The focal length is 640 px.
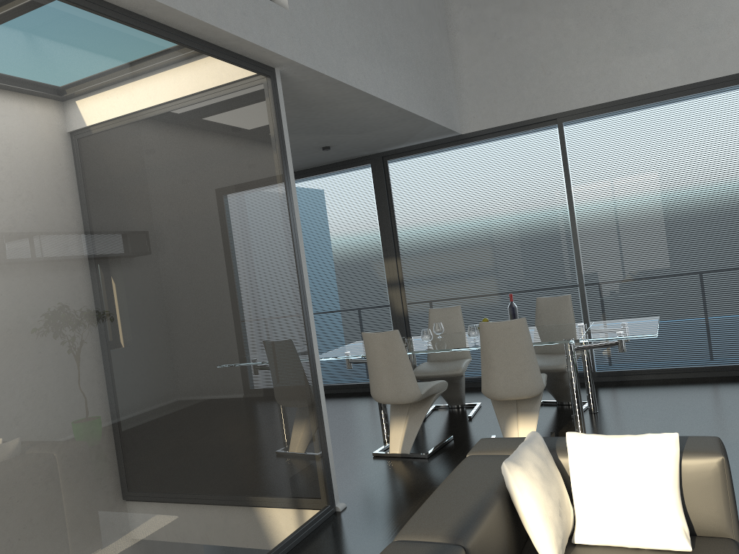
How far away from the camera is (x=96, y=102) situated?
2588 mm

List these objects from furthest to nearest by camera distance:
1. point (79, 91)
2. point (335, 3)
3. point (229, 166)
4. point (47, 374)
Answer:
point (335, 3)
point (229, 166)
point (79, 91)
point (47, 374)

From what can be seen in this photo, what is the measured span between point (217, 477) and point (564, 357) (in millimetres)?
3273

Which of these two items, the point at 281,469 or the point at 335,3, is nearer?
the point at 281,469

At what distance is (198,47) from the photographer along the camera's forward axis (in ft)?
10.5

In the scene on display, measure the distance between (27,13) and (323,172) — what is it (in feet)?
17.1

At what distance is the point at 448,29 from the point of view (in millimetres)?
6756

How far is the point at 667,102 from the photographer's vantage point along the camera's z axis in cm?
593

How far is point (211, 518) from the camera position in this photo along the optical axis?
2.91 meters

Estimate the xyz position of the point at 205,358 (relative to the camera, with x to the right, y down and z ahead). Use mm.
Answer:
(-768, 383, 2992)

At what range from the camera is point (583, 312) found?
6.38 m

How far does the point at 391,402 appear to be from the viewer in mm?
4803

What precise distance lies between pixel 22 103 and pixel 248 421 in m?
1.76

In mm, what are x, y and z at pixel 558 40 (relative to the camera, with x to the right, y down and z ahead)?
(1862, -2324, 6292)

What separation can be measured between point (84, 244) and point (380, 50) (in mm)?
3241

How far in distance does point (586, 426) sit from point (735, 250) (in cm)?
232

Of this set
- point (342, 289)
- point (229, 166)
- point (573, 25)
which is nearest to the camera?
point (229, 166)

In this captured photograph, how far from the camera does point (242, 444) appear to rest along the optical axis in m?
3.16

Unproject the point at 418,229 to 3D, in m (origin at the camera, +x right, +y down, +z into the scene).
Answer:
(0.54, -0.53, 7.09)

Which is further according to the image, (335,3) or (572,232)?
(572,232)

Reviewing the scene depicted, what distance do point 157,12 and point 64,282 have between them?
1.32 m

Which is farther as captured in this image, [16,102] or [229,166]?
[229,166]

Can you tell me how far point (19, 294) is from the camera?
7.18 feet
